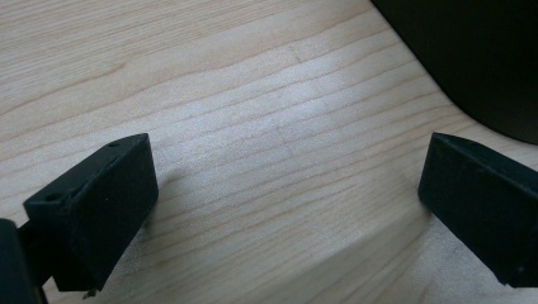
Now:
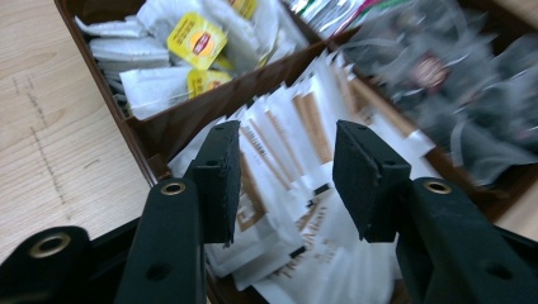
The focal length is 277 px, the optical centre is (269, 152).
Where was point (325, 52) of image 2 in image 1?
out of view
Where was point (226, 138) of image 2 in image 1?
on the gripper
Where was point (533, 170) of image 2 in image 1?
out of view
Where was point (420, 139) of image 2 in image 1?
out of view
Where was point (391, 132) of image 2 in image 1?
out of view
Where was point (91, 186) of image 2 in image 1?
out of view
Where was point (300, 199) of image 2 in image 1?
out of view
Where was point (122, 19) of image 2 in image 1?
out of view
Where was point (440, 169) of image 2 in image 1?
out of view
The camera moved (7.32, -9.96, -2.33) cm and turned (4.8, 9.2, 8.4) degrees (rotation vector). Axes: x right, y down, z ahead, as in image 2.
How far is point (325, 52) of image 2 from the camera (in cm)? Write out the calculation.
Same point in image 1: out of view, so can't triangulate
Depth by eye ≈ 16.5 cm
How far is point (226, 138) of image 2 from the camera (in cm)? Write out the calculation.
Same point in image 1: it moves with the camera, so can't triangulate
Depth by eye ≈ 9.7 cm
